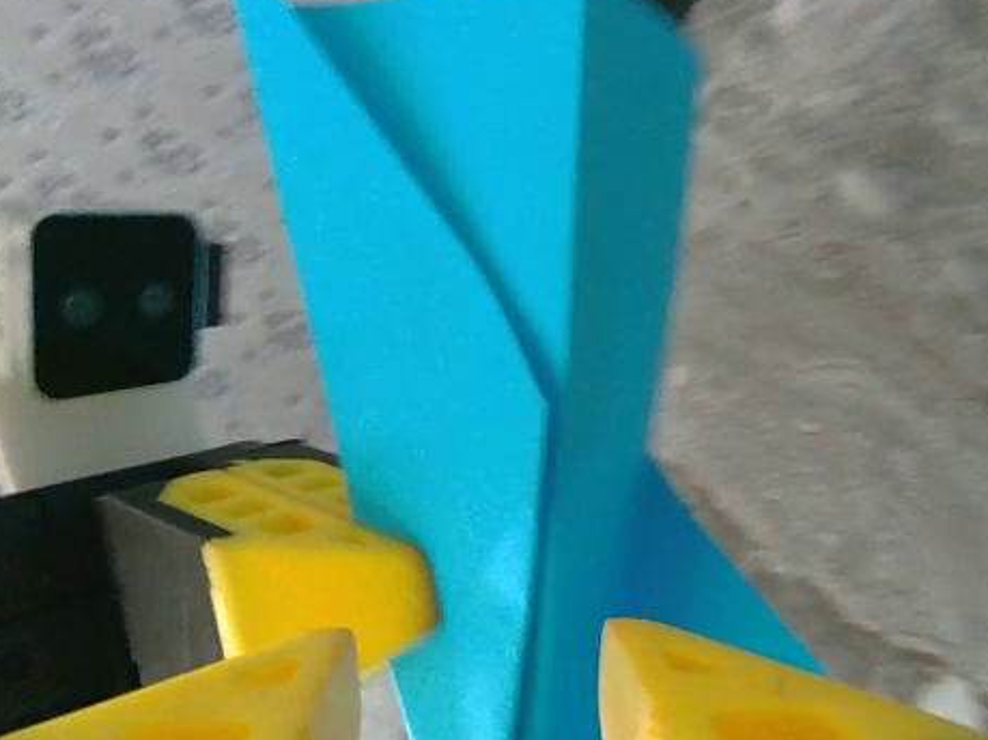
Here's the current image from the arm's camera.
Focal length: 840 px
> What is the distance that the fingertips are from the turquoise-blue paper plane?
Approximately 0.078 metres.
